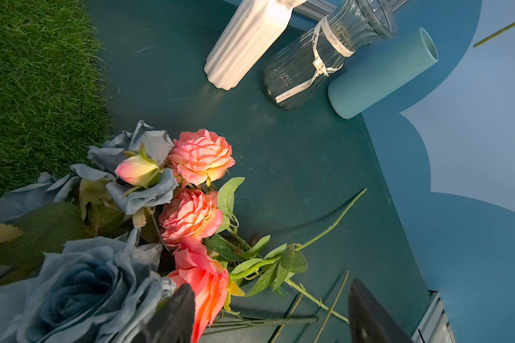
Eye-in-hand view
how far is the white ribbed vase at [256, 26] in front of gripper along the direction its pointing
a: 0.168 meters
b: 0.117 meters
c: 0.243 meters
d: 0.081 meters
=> c
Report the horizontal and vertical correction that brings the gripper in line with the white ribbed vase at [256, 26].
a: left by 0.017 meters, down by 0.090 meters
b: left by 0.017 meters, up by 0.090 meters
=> b
